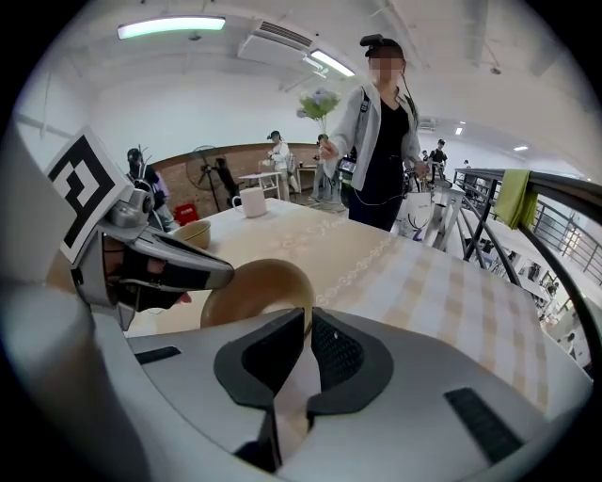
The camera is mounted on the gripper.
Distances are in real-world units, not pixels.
Find the distance between the point at (365, 258) and the point at (335, 118). Approx. 4.88 meters
Please report the distance between the lens and the point at (299, 125). Approx. 2.99 meters
The point at (218, 182) to the point at (396, 271), how far? Approx. 2.92 meters
The point at (365, 258) — depth? Approx. 0.25 meters
So is the point at (396, 271) further from the camera than 0.4 meters, would you say? No
What's the distance from my viewpoint to the point at (415, 293)? Approx. 0.17 meters
What distance is the point at (218, 182) from the camera at? Approx. 2.23 meters
